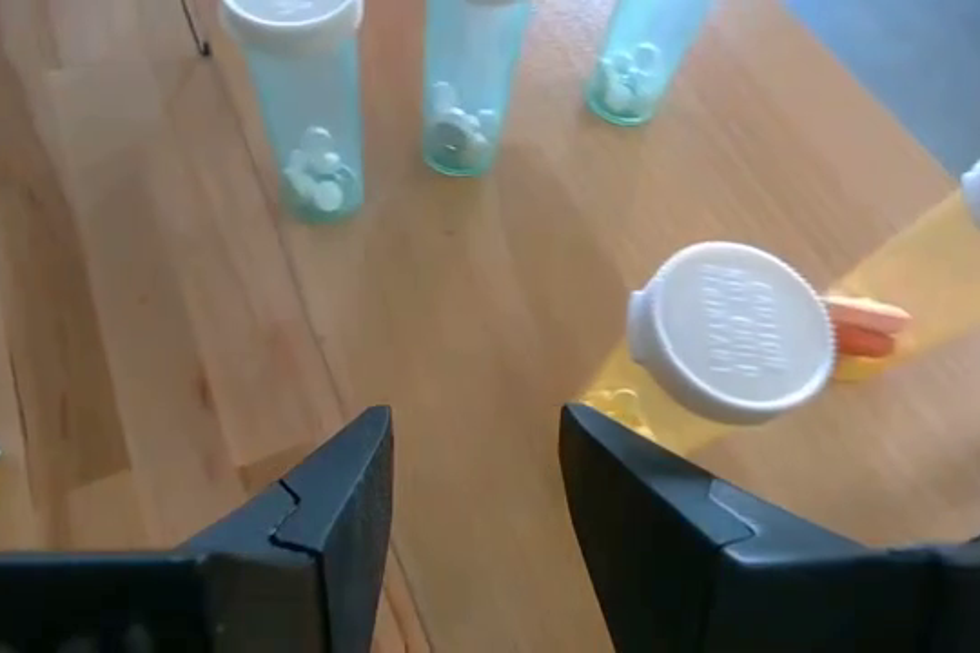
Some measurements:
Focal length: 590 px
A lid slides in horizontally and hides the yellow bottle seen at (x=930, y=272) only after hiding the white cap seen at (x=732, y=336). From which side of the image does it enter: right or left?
left

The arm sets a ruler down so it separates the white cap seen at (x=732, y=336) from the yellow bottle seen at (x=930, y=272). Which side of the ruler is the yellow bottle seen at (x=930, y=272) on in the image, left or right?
right

